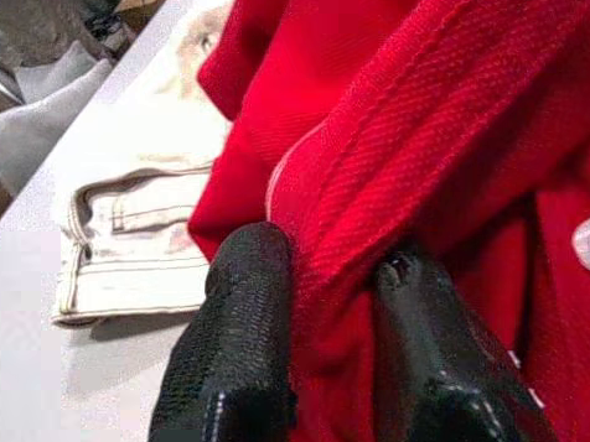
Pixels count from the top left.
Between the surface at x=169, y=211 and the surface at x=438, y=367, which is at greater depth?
the surface at x=169, y=211
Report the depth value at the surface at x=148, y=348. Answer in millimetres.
291 millimetres
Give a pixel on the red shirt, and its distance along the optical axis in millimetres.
x=403, y=199, 75 millimetres
